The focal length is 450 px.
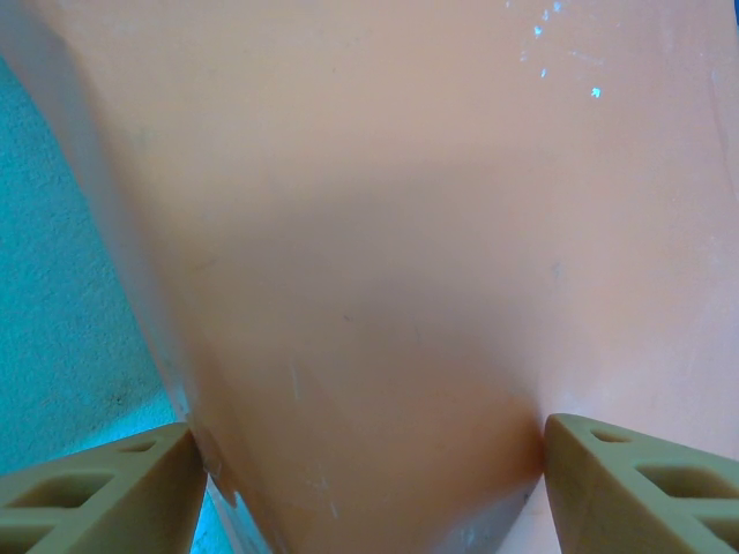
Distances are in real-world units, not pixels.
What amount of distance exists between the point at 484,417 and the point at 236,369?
5.5 cm

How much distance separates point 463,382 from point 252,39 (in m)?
0.087

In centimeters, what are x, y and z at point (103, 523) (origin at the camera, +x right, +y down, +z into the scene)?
(-3.5, 3.4, 6.0)

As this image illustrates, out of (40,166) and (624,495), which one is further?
(40,166)

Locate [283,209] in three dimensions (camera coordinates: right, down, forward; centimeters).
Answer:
(-1.7, -1.3, 9.3)

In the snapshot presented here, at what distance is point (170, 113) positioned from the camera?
0.300 feet

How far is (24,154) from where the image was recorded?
0.093 metres

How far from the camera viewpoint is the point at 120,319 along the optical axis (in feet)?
0.344

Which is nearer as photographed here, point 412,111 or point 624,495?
point 624,495

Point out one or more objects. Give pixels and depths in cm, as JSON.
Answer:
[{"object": "folded paper", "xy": [370, 231], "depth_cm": 9.7}]

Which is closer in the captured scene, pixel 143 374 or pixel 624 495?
pixel 624 495

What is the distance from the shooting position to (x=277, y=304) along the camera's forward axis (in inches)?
3.56

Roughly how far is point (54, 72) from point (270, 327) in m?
0.068

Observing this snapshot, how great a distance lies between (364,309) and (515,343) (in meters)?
0.039

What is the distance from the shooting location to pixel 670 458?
0.234 feet

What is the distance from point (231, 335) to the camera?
0.290 feet

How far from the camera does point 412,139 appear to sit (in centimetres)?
10.1

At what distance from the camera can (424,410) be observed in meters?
0.097
